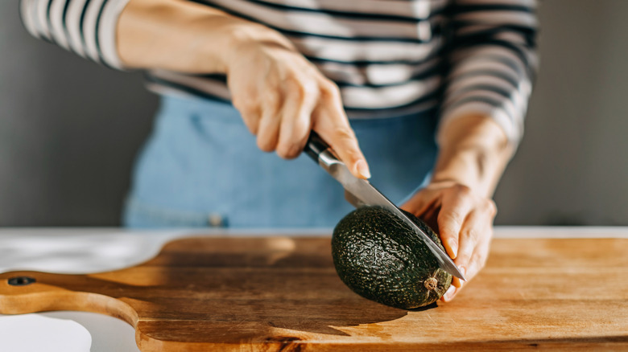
### How wide is the knife where the fingers would close on it? [cm]
roughly 2.0 cm

### I'm wondering whether the avocado is less wide than 3 cm. Reply YES or NO.
NO

### Checking: how far is the avocado located at (387, 259) from the knife located at (369, 195)? [cm]
roughly 7.5 cm

